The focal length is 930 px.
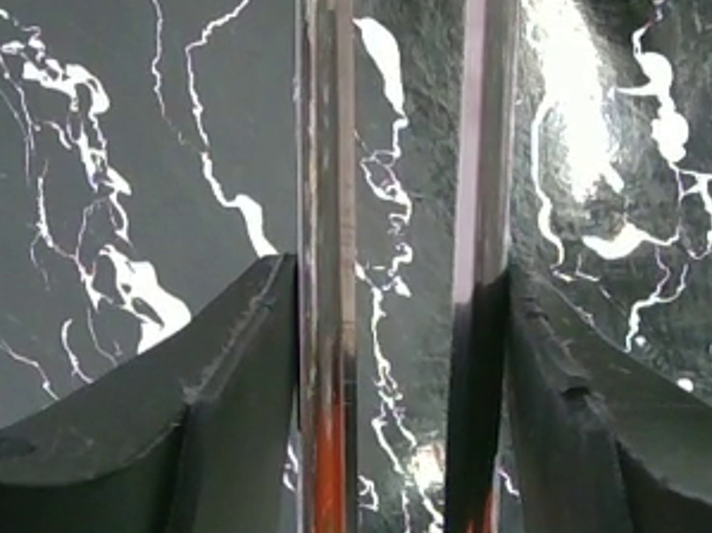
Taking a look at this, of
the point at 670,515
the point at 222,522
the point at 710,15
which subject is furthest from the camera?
the point at 710,15

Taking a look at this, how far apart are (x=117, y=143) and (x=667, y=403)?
9.14 inches

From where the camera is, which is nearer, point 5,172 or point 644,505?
point 644,505

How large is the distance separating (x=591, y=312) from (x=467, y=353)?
13.4 cm

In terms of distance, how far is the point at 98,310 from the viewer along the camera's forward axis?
335 mm

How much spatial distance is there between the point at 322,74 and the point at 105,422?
0.073m

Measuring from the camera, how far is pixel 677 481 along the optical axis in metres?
0.065

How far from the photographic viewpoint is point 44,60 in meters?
0.285

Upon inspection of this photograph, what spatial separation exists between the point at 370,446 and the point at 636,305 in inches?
4.31

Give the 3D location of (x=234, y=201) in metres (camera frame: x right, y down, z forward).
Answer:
(-0.037, -0.020, 0.284)

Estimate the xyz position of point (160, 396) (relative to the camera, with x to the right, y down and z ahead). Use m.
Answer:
(-0.019, 0.012, 0.092)

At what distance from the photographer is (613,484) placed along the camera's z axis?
7.7 cm

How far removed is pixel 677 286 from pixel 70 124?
0.189 meters

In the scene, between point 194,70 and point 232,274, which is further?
point 232,274

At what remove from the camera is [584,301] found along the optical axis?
0.833ft

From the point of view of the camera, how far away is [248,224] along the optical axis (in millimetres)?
287

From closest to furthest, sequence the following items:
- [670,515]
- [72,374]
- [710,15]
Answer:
1. [670,515]
2. [710,15]
3. [72,374]

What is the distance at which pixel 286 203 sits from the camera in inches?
10.90

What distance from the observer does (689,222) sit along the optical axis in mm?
229

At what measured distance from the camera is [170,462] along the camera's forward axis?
0.251 feet

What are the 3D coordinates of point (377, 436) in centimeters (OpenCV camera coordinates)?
(0.7, 5.5, 31.3)

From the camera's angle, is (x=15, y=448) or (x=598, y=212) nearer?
(x=15, y=448)

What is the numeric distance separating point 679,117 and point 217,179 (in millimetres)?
137
